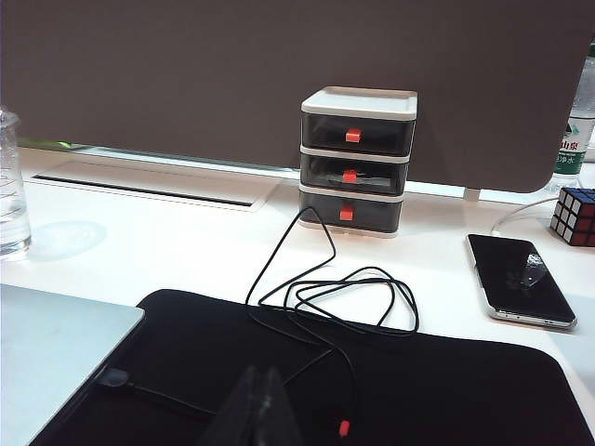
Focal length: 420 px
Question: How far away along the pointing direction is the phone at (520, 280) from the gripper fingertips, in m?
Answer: about 0.278 m

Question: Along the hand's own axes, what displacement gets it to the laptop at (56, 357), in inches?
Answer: left by 6.6 in, down by 6.1 in and forward by 5.5 in

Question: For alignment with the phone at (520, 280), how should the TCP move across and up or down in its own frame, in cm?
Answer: right by 22.3 cm and down by 19.4 cm

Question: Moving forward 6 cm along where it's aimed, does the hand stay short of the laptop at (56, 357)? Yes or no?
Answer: yes

